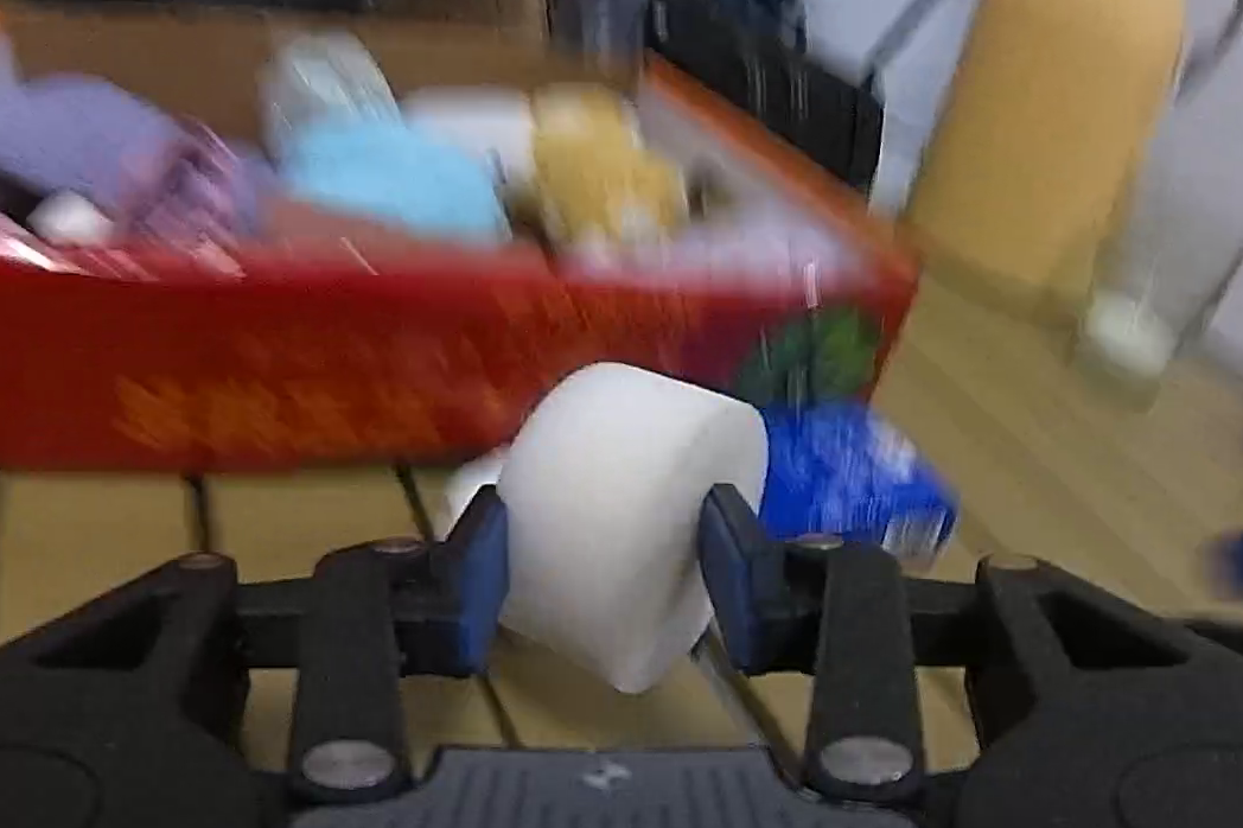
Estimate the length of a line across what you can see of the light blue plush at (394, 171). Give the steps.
Actual size ~ 8.2 cm
Opposite edges: (295, 144), (498, 199)
Apparent size = sqrt((498 - 295)**2 + (199 - 144)**2) = 210 px
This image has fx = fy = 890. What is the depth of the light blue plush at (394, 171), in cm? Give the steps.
Distance = focal length * actual size / apparent size = 890 * 8.2 / 210 = 34.8 cm
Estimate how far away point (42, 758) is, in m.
0.05
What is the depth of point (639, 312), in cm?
23.5
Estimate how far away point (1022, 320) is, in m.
0.46
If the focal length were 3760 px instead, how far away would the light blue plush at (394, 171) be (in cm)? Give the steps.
Distance = focal length * actual size / apparent size = 3760 * 8.2 / 210 = 146.8 cm
